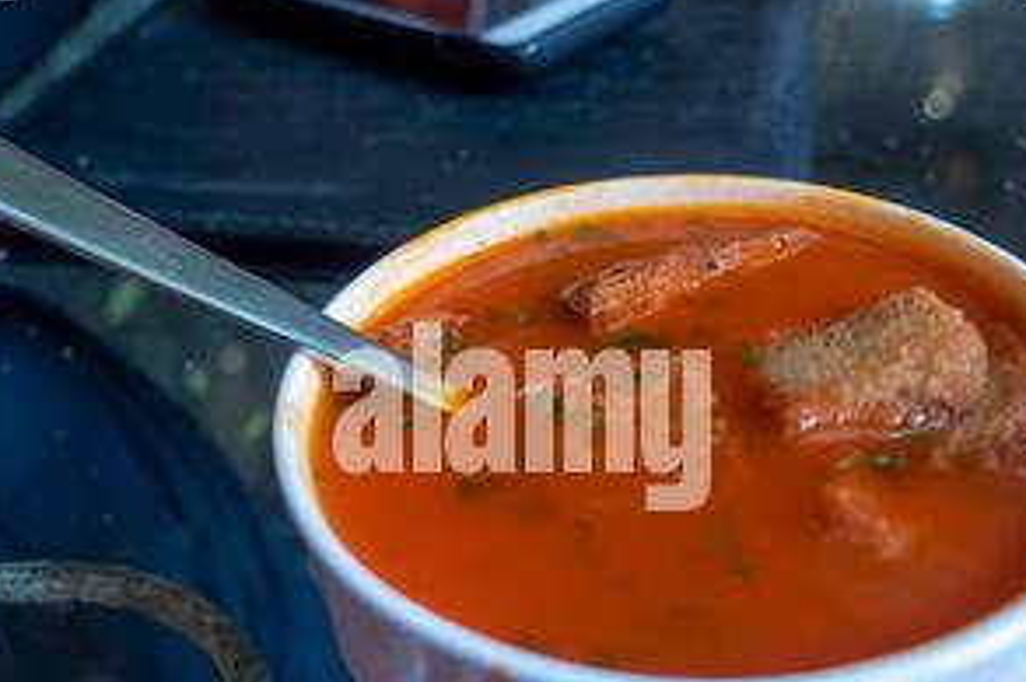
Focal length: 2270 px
The camera's distance to the metal spoon comes out to 364 mm.
The distance between the lens and the red soup broth is 339 mm.
The toasted bread cube at [674, 278] lies at roughly 382 mm from the camera.
The range from the camera to point [509, 337] is 375 mm.
The metal spoon at [54, 197] lies at a distance from point [817, 250] of about 130 mm.
